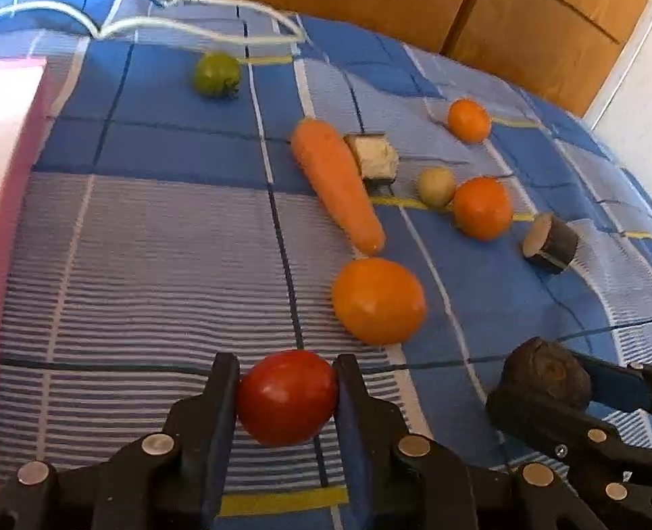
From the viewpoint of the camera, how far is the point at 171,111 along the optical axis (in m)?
0.23

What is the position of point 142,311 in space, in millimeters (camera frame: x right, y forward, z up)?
(-68, 143, -18)

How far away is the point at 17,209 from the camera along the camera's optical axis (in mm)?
139

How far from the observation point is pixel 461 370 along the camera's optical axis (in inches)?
6.89

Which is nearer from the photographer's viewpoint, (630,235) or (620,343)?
(620,343)

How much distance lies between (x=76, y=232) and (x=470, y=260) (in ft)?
0.68

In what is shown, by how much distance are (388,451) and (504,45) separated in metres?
0.64

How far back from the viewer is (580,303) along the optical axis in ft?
0.77

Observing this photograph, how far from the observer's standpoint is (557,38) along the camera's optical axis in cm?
53.1

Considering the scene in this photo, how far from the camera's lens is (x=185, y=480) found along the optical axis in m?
0.07

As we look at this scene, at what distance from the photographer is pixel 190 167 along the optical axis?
0.21 metres

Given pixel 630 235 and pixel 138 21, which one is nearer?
pixel 138 21

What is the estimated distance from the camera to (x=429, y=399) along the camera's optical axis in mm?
160

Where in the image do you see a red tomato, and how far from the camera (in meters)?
(286, 393), 0.105 meters

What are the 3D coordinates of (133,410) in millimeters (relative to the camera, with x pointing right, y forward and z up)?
(-61, 118, -48)

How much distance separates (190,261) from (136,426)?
0.07 m

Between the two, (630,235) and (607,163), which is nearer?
(630,235)

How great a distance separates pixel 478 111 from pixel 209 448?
337mm
